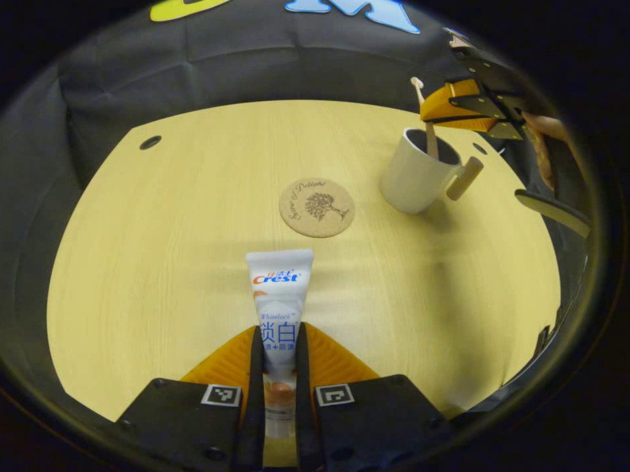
> Let me know the depth of the white cup at pixel x=418, y=175. Use a full sentence.
The depth at the white cup at pixel x=418, y=175 is 22.0 centimetres.
> Camera-to-wooden table at pixel x=173, y=262 range? Use a full sentence.
Looking through the camera, the wooden table at pixel x=173, y=262 is about 20.2 centimetres away.
> Compare the round cork coaster at pixel x=316, y=207 with the white toothpaste tube at pixel x=279, y=282: which one is closer to the camera? Use a full sentence.
Comparing the round cork coaster at pixel x=316, y=207 and the white toothpaste tube at pixel x=279, y=282, the smaller distance from the camera belongs to the white toothpaste tube.
> Which of the spot at pixel x=215, y=277 or the spot at pixel x=244, y=373 is the shorter distance from the camera? Use a full sentence.
From the camera's viewpoint, the closer of the spot at pixel x=215, y=277 and the spot at pixel x=244, y=373 is the spot at pixel x=244, y=373.
> Measure the white cup at pixel x=418, y=175 to the round cork coaster at pixel x=316, y=207, straight line. Use a full sentence.
The vector from the white cup at pixel x=418, y=175 to the round cork coaster at pixel x=316, y=207 has a length of 13.4 centimetres.
> How much further from the lens than the spot at pixel x=159, y=335 is the spot at pixel x=218, y=204? Use a full sentence.
Compared with the spot at pixel x=159, y=335, the spot at pixel x=218, y=204 is farther from the lens by 9.2 centimetres.
> What is the depth value of the spot at pixel x=287, y=264? Use a full sentence.
From where the picture was taken, the spot at pixel x=287, y=264 is about 14.8 centimetres away.
